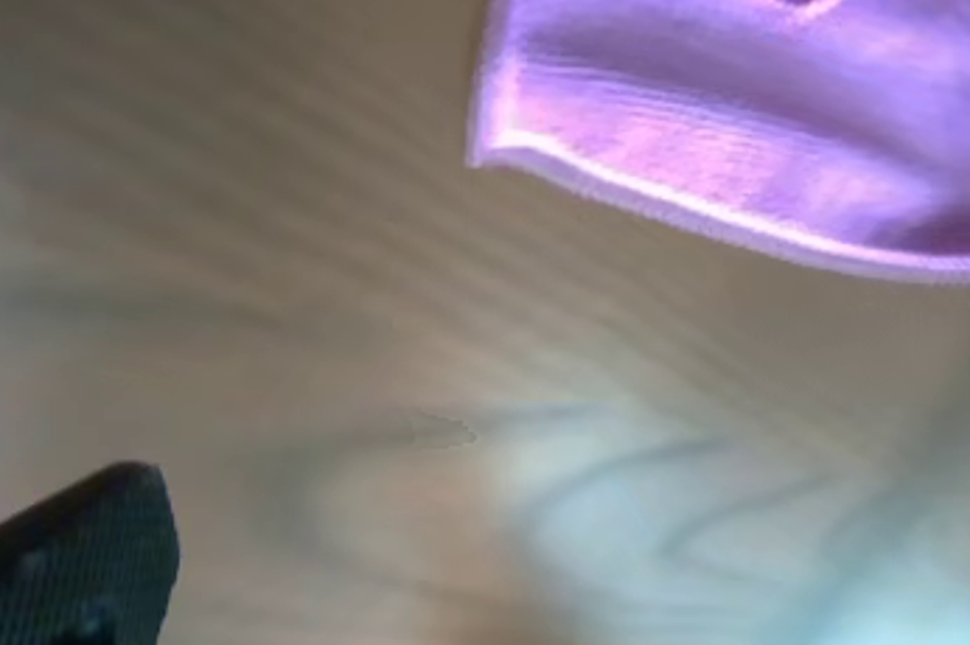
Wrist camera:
the cloth near (904, 4) depth from viewpoint = 25 centimeters
the cloth near (904, 4) left/right from fingers = Right 9 centimeters
